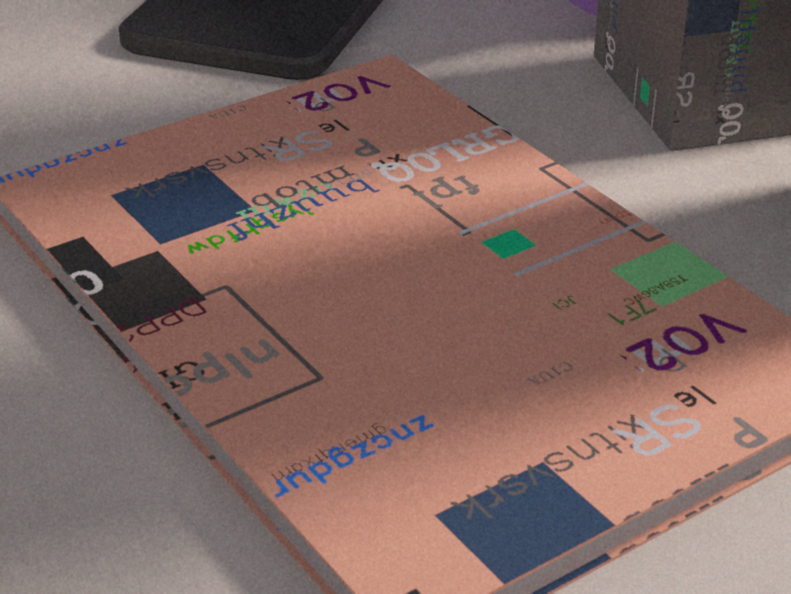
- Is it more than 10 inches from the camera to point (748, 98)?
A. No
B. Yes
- B
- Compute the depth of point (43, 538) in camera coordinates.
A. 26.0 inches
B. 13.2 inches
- B
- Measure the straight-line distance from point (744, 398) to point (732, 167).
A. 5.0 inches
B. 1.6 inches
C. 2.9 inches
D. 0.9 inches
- A
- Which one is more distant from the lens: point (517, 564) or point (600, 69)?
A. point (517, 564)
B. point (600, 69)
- B
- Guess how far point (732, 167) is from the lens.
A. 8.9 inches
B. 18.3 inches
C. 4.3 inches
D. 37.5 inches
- B
